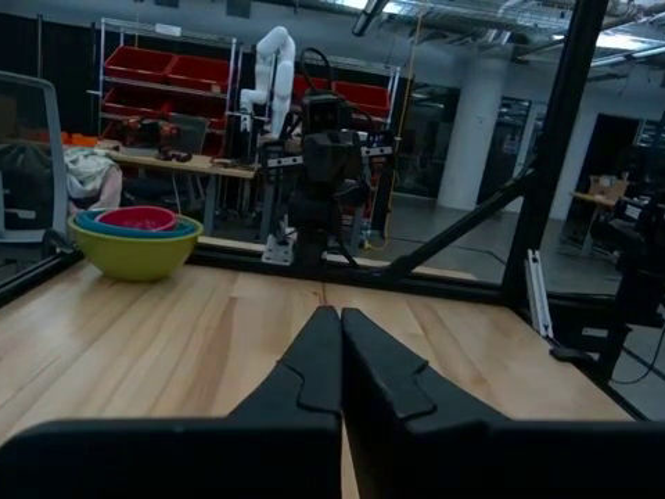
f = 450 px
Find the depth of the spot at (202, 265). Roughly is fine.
Approx. 78 centimeters.
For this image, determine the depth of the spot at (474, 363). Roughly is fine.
Approx. 58 centimeters.
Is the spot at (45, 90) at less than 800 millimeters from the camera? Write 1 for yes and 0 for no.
0
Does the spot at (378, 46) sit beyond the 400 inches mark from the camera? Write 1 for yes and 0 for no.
0
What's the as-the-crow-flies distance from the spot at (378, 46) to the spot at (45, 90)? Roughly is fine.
Approx. 394 centimeters.
